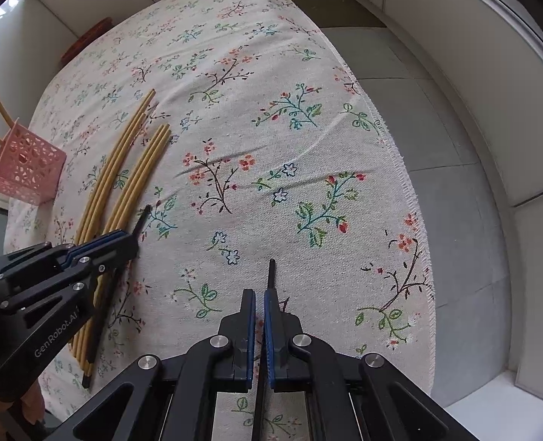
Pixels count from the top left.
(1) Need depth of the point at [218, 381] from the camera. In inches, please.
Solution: 2.4 in
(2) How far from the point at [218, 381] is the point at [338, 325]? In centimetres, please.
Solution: 7.7 cm
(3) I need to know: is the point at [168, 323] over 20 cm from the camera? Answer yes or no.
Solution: no
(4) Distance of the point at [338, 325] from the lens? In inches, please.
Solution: 4.6 in
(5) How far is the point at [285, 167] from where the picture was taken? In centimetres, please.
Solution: 14.5 cm
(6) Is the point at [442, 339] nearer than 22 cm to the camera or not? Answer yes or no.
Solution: no
